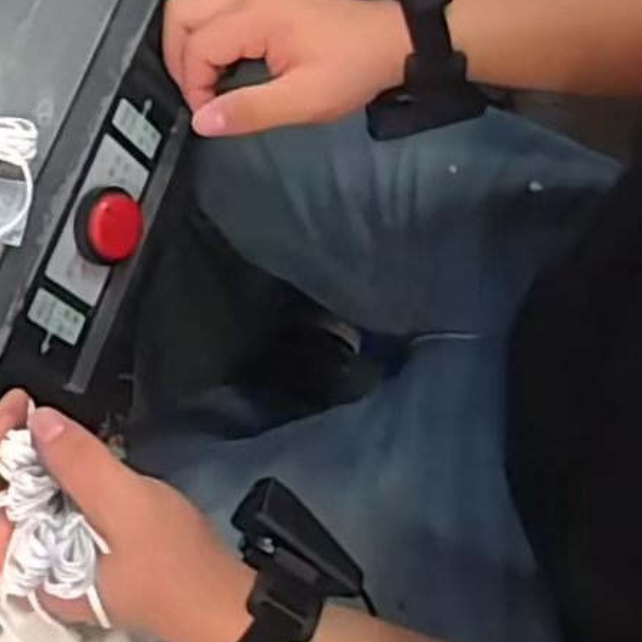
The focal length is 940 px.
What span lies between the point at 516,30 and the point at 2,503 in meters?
0.363

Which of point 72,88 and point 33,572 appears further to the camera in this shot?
point 72,88

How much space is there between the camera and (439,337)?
0.651 m

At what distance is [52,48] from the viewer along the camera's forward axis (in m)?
0.497

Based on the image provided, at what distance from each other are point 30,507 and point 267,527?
0.418 ft

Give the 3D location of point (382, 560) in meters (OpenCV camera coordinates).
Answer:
(0.036, 0.148, 0.611)

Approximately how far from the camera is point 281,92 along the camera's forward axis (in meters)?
0.505

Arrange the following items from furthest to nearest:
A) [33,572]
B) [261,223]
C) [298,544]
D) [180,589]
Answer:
[261,223] → [298,544] → [180,589] → [33,572]

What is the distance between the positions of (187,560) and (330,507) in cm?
20.8

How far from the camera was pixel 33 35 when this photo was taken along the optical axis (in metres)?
0.497

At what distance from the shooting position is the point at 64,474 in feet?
1.363

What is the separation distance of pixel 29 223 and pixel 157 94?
121mm

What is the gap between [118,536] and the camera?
0.412 metres

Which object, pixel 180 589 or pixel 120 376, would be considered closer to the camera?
pixel 180 589

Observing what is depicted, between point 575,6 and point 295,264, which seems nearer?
point 575,6

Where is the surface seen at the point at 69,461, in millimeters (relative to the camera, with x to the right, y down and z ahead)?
(-112, 62, 418)

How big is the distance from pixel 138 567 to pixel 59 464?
0.185 ft

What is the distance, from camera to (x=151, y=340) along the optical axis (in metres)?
0.901

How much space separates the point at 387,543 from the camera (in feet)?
2.012

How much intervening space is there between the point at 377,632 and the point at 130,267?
9.19 inches

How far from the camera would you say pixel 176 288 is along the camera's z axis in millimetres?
927

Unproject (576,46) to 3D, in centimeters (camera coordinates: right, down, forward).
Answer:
(14.1, -15.2, 52.3)

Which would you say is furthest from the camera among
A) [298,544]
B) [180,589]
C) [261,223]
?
[261,223]
